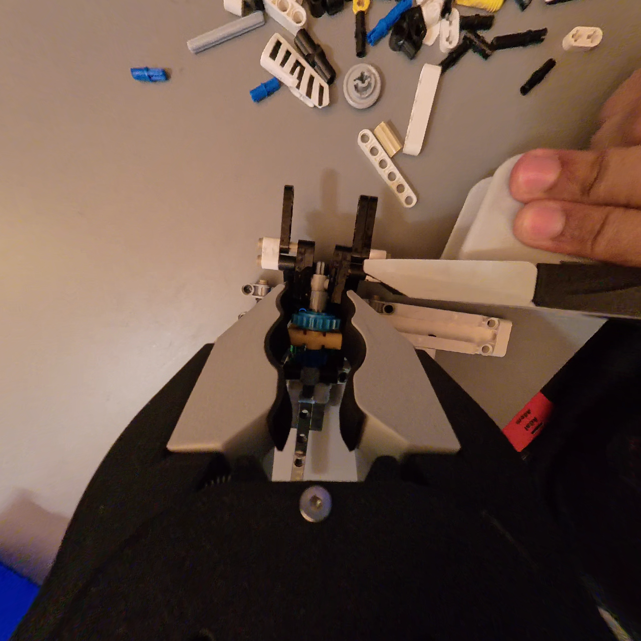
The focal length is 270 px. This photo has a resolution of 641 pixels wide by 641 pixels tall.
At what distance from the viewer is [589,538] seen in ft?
0.623

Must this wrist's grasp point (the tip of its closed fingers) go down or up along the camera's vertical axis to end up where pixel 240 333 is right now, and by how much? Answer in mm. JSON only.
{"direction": "down", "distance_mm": 19}

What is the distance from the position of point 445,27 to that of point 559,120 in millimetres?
76

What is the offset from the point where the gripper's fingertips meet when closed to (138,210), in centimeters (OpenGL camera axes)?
(-10.6, 4.9, -0.4)

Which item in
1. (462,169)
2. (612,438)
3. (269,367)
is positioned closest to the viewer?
(269,367)

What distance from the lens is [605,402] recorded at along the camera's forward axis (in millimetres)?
188

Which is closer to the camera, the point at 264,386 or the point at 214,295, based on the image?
the point at 264,386

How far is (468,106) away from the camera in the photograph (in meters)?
0.141

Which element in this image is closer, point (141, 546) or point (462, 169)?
point (141, 546)

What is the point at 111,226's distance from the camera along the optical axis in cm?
15.9

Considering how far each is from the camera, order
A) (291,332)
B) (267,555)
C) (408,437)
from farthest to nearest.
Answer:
(291,332) > (408,437) > (267,555)

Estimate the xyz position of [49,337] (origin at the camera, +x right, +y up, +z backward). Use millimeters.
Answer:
(-178, -11, -177)

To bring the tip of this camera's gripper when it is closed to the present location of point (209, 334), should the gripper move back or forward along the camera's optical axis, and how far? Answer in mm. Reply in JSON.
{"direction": "forward", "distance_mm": 23}

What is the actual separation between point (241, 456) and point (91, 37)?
0.211 metres

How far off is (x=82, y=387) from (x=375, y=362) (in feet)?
0.687

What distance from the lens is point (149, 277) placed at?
0.166 meters

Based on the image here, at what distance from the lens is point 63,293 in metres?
0.169

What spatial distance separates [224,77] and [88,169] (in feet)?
0.298

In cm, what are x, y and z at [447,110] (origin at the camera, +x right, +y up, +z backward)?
(6.7, 11.1, -14.2)

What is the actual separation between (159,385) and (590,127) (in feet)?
0.973

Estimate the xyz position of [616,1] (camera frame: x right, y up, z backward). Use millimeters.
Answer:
(142, 153, -129)

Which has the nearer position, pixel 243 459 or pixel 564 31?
pixel 243 459

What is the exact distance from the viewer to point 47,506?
0.698ft

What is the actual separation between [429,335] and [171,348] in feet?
0.547

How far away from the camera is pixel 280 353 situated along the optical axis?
0.346 ft

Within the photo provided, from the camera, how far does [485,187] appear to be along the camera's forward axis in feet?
0.424

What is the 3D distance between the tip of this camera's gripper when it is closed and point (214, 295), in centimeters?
6.9
